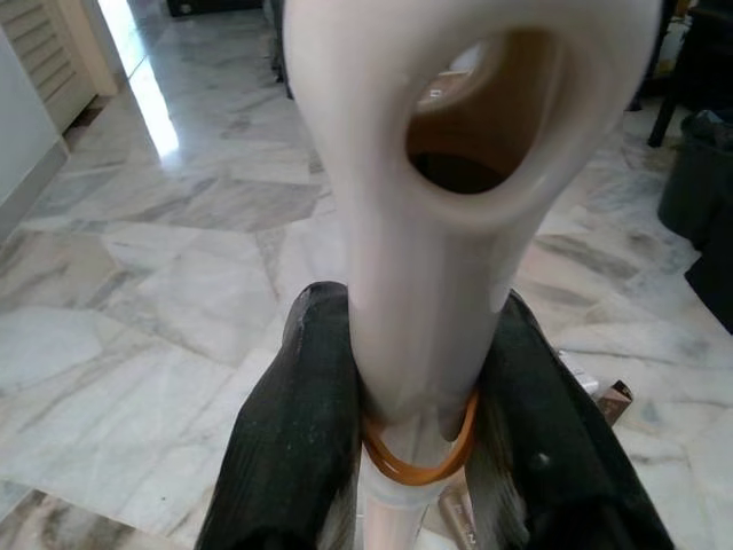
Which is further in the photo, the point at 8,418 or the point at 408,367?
the point at 8,418

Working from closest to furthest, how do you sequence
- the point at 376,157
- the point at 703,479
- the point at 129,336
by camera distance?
the point at 376,157 < the point at 703,479 < the point at 129,336

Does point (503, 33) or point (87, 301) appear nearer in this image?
point (503, 33)

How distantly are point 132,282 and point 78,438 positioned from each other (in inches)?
18.12

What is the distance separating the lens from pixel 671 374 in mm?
965

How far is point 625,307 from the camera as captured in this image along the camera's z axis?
3.648ft

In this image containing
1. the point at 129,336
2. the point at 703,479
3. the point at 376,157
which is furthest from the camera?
the point at 129,336

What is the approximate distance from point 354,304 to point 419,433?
1.00 inches

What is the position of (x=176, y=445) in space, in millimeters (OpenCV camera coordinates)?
(-380, 335, 900)

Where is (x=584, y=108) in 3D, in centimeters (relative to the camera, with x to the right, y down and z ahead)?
(2.9, -2.2, 6.4)

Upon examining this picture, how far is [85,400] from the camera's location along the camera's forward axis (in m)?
0.982

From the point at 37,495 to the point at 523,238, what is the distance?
3.553 ft

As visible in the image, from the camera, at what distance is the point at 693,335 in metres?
1.041

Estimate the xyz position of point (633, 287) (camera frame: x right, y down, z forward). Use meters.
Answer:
(0.651, 0.037, 1.162)

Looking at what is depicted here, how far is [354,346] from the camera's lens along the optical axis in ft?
0.221

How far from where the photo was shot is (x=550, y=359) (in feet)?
0.233

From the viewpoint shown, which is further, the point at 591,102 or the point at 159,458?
the point at 159,458

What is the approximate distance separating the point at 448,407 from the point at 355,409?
0.015m

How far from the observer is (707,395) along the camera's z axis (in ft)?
3.042

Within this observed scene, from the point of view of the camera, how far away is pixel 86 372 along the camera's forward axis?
103.6 centimetres

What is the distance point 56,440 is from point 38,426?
0.200 ft

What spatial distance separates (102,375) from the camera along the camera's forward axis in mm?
1029
